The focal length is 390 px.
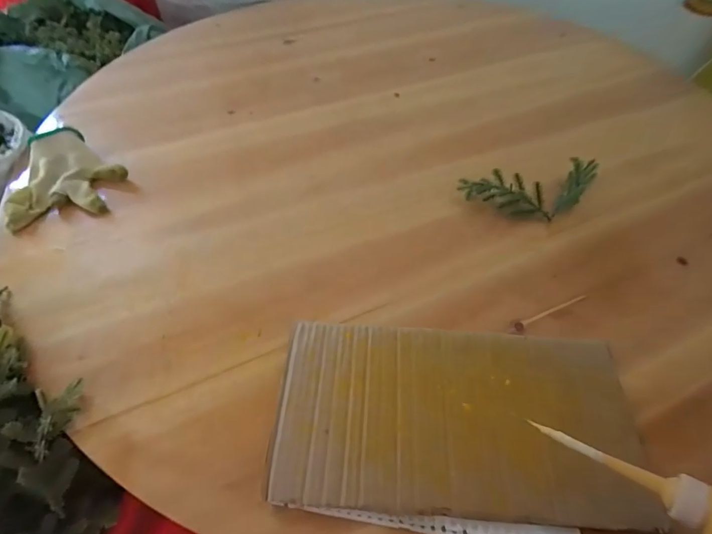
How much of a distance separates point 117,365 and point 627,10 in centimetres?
163.5

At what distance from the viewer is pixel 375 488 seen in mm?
319

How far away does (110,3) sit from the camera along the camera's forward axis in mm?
1050

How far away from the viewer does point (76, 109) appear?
0.628 m

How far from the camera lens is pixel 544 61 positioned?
0.749 metres

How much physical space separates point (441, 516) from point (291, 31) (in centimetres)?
92.7

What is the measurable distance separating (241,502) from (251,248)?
0.273 meters

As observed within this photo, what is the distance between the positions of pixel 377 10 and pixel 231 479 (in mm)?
1008

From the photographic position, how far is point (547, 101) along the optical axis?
0.669 m

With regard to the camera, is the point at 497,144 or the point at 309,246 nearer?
the point at 309,246

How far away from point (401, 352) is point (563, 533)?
0.629 ft

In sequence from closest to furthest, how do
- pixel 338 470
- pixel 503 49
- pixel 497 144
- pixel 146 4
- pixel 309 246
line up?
1. pixel 338 470
2. pixel 309 246
3. pixel 497 144
4. pixel 503 49
5. pixel 146 4

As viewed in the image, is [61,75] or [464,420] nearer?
[464,420]

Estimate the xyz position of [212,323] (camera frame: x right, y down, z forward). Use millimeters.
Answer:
(-155, 61, 422)

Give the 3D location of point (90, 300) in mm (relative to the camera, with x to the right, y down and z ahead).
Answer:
(-295, 38, 433)

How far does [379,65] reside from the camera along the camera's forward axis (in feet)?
2.489

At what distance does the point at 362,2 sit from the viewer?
96.2cm

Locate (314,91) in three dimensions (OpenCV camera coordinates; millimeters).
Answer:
(-74, -315, 700)

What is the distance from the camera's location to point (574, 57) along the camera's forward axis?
0.753m

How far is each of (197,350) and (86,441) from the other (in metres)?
0.117

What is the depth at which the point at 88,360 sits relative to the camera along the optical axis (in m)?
0.391

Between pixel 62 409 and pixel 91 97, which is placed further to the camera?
pixel 91 97

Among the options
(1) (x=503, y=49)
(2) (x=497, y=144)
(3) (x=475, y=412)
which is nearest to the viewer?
(3) (x=475, y=412)
